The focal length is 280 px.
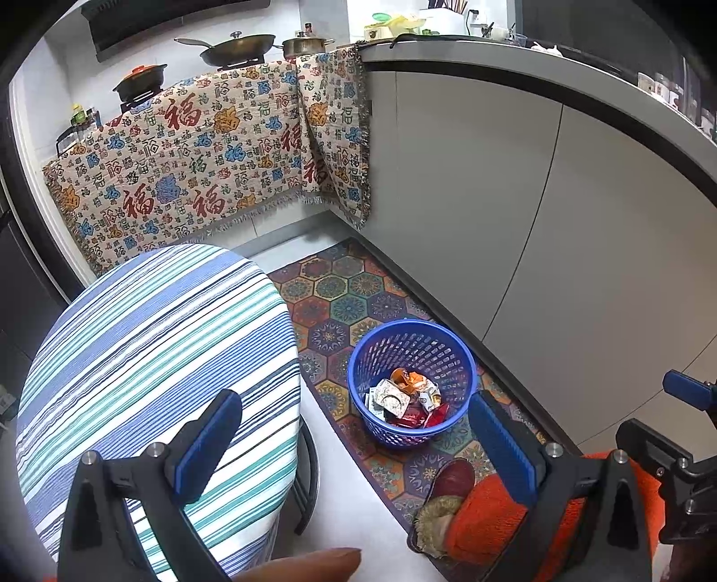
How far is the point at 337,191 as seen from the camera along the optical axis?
931 millimetres

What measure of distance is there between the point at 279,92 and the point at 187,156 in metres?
0.39

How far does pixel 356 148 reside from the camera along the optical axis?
74.3cm

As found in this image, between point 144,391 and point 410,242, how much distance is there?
77.8 centimetres

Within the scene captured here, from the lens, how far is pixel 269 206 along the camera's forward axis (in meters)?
1.04

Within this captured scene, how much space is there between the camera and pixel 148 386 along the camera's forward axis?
0.886 feet

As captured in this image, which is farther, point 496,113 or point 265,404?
point 496,113

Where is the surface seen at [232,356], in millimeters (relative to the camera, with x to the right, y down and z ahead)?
(-148, 66, 306)

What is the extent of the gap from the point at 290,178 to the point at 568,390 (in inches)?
46.26

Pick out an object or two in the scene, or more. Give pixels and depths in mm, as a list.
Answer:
- blue plastic basket (367, 354): 610 mm
- patterned floor mat (340, 305): 977 mm
- striped table (148, 358): 299 mm
- patterned cloth (192, 152): 695 mm

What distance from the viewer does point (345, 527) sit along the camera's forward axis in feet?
1.74

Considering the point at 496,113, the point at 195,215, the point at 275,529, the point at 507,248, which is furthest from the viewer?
the point at 195,215

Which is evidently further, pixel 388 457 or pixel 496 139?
pixel 388 457

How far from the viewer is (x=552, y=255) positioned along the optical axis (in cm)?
42.2

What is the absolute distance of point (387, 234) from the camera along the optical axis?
2.977ft

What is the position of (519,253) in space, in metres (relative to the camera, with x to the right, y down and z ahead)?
(0.350, -0.103, 0.494)

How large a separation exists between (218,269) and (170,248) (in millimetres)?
187

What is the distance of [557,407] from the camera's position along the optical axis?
0.54 m
